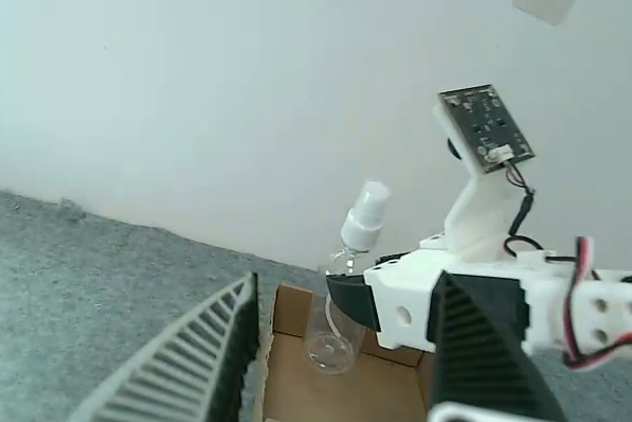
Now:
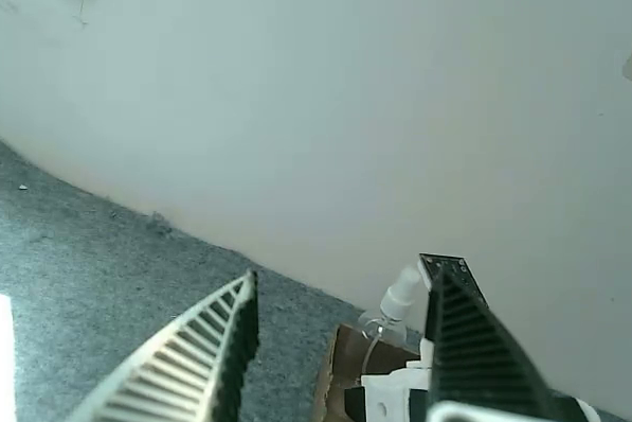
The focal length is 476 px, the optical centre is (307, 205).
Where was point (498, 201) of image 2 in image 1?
[413, 143]
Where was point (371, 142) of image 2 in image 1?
[283, 97]
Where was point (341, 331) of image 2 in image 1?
[280, 291]
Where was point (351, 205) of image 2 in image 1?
[272, 164]
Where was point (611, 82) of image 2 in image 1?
[506, 12]
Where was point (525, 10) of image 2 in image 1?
out of view
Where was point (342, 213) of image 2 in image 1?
[264, 174]
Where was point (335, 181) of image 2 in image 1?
[252, 142]
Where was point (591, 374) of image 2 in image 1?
hidden
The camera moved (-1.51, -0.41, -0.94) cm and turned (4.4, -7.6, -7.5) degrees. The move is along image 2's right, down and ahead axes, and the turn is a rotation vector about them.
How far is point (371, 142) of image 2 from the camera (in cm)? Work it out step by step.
In image 1: (283, 97)
Lens distortion: small
Corrected for the turn = (283, 97) rotated by (-4.4, 7.6, 7.5) degrees = (358, 136)
Parallax in x = 358 - 371 = -13 px
Pixels from centre = 358 - 307 = 51 px
Depth = (focal length * move right - pixels from centre * move ahead) / parallax = (476 * (-1.51) - 51 * (-0.94)) / (-13) = (-718.76 - (-47.94)) / (-13) = -670.82 / (-13) = 51.6 cm
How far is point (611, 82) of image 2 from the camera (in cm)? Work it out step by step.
In image 1: (506, 12)
Lens distortion: small
Corrected for the turn = (506, 12) rotated by (-4.4, 7.6, 7.5) degrees = (601, 74)
Parallax in x = 601 - 611 = -10 px
Pixels from centre = 601 - 307 = 294 px
Depth = (focal length * move right - pixels from centre * move ahead) / parallax = (476 * (-1.51) - 294 * (-0.94)) / (-10) = (-718.76 - (-276.36)) / (-10) = -442.4 / (-10) = 44.2 cm
